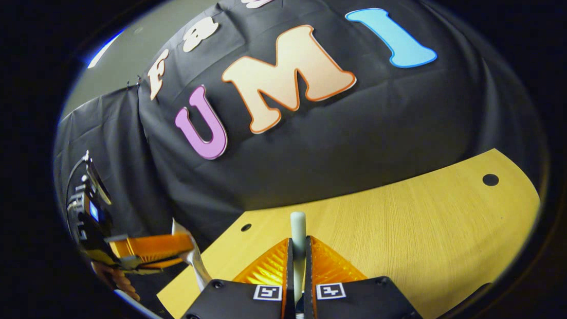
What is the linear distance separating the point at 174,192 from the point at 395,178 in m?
1.046

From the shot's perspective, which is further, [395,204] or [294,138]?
[294,138]

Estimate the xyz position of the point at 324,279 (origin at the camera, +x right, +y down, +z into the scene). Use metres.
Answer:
(0.021, 0.078, 0.068)

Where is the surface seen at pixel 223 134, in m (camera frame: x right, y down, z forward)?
(-0.218, -0.104, 0.567)

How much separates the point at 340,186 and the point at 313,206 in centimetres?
12.4

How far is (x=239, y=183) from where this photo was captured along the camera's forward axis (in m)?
0.648

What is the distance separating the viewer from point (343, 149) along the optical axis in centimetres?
44.8

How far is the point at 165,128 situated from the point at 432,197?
3.486 ft

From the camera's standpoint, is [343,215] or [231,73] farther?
[231,73]

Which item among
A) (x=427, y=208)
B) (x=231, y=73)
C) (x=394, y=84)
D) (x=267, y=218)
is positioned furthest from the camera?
(x=267, y=218)

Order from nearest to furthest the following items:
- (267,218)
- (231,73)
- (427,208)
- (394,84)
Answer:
(427,208)
(394,84)
(231,73)
(267,218)

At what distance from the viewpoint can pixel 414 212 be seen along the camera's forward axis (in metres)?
0.269

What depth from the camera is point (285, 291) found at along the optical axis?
0.192 ft

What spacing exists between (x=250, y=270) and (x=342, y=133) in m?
0.427

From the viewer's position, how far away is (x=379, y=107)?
0.358m

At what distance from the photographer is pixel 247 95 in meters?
0.481

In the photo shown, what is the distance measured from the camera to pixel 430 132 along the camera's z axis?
1.027 ft

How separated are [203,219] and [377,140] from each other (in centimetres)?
96.2

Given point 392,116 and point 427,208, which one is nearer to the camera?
point 427,208

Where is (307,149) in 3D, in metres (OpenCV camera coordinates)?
(0.072, -0.035, 0.491)

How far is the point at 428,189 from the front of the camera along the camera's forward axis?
296 millimetres

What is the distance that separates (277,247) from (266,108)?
44.5 cm

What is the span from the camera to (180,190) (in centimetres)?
79.1
